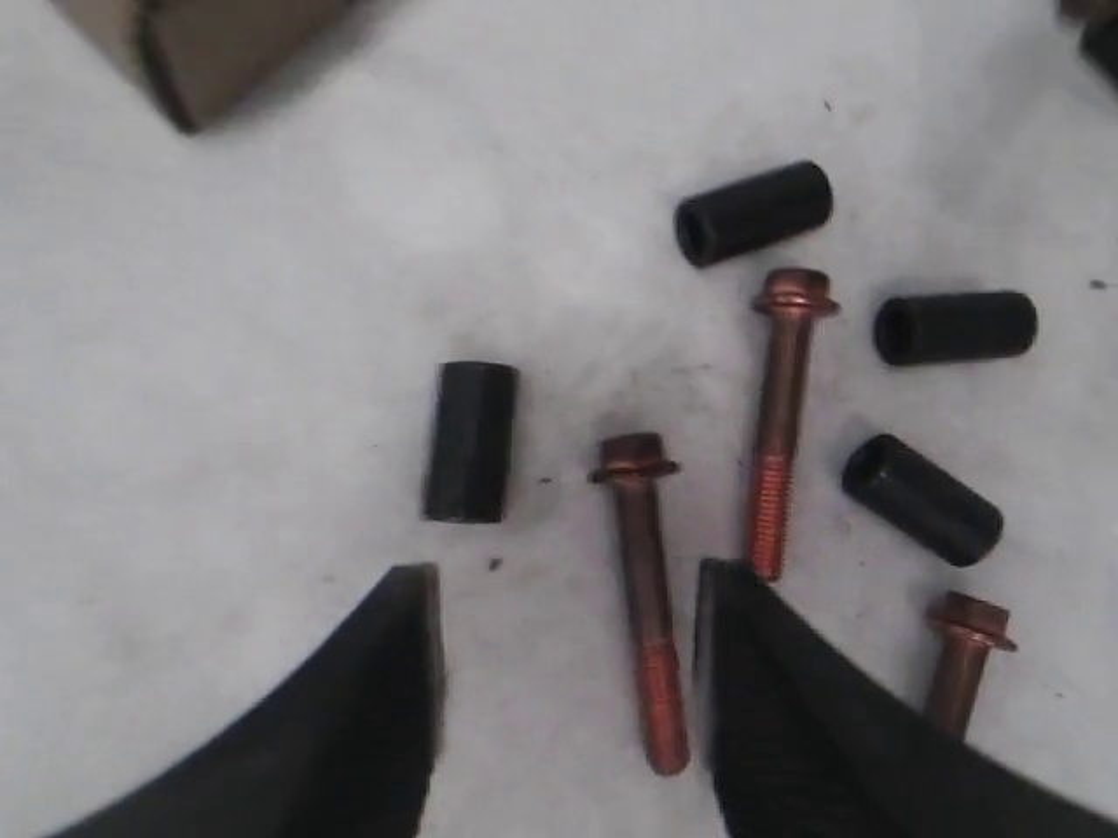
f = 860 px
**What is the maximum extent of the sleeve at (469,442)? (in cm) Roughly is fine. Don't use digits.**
four centimetres

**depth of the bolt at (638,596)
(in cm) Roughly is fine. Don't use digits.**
nineteen centimetres

